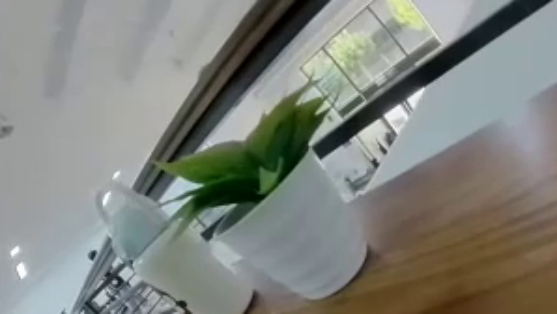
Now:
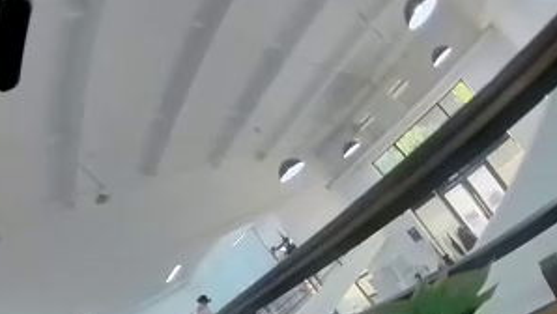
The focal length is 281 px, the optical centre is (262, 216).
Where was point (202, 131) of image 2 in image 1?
[109, 41]
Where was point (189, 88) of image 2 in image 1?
out of view
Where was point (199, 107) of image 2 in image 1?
[102, 13]
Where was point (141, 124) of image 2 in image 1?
[38, 40]
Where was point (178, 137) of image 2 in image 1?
[82, 50]
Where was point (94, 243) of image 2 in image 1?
[10, 183]
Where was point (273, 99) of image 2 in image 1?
[187, 0]
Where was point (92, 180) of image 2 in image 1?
out of view
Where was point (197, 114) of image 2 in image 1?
[101, 22]
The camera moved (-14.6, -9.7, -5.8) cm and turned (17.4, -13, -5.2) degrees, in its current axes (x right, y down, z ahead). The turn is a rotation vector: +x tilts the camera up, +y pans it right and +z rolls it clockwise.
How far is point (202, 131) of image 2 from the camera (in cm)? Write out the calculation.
Same point in image 1: (109, 41)
Lens distortion: too large to triangulate
Depth ≈ 466.7 cm
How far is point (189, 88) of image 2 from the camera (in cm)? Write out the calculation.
Same point in image 1: out of view, so can't triangulate
Depth ≈ 375.3 cm
